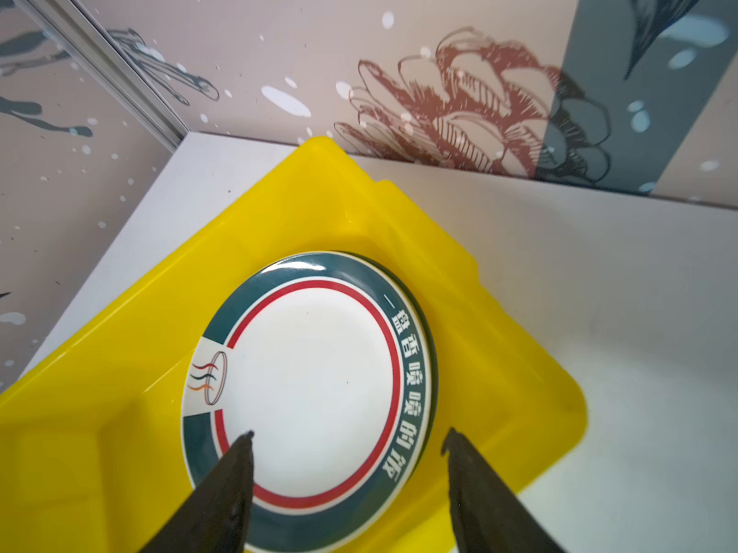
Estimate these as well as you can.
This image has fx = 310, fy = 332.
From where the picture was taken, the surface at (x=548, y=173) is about 11.8 inches away.
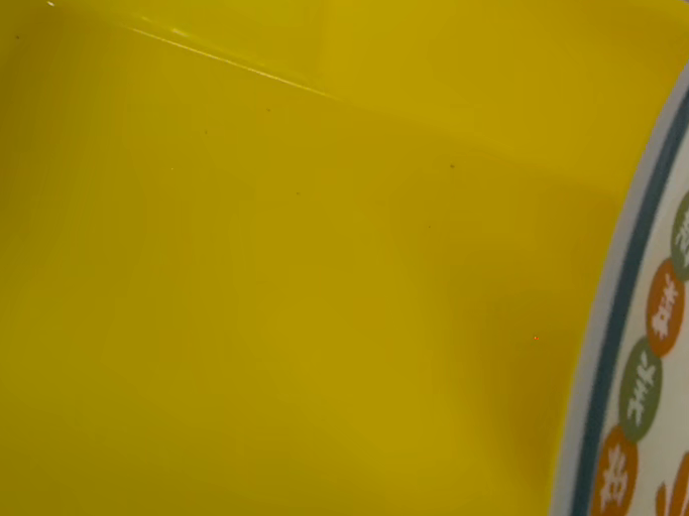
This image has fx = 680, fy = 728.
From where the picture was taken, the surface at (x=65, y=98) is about 9.8 inches away.
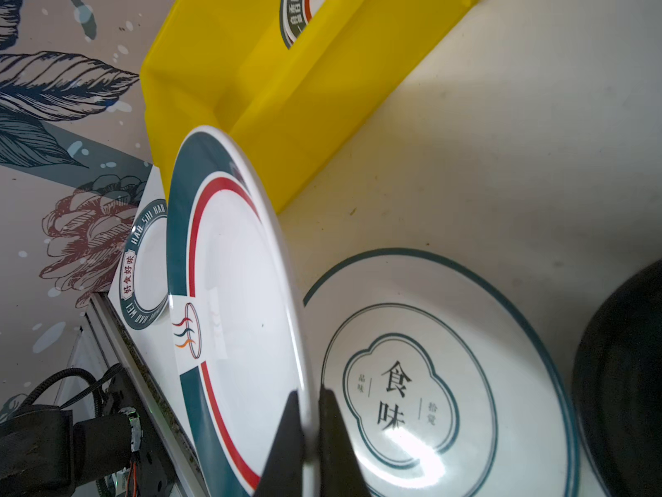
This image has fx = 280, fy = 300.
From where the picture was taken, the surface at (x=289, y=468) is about 2.5 inches away.
